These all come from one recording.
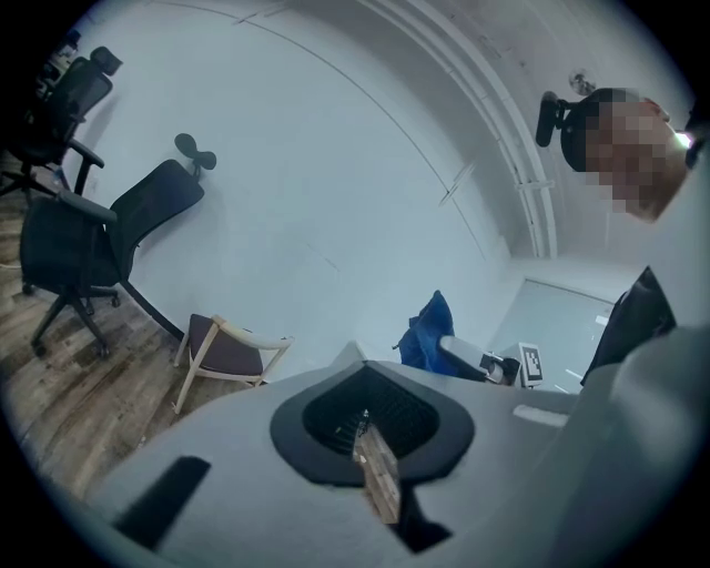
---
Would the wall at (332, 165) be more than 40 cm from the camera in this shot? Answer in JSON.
{"estimate": true}
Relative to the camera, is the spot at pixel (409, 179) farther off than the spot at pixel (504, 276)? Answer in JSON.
{"estimate": false}
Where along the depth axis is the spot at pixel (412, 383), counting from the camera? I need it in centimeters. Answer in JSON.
{"estimate_cm": 7.8}
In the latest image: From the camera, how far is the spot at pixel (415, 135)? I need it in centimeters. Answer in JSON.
{"estimate_cm": 101.4}
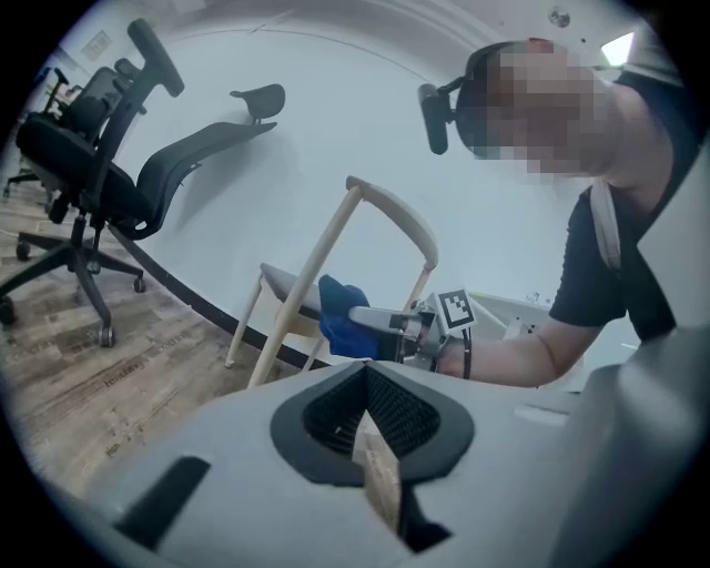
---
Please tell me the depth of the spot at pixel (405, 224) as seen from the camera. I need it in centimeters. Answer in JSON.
{"estimate_cm": 31.8}
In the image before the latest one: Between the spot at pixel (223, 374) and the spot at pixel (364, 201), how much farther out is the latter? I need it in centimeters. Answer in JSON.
{"estimate_cm": 44.6}
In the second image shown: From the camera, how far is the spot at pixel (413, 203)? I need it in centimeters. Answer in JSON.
{"estimate_cm": 82.1}
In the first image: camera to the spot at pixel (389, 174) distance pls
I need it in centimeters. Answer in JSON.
{"estimate_cm": 102.7}
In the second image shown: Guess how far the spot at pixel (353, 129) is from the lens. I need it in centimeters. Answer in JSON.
{"estimate_cm": 73.9}
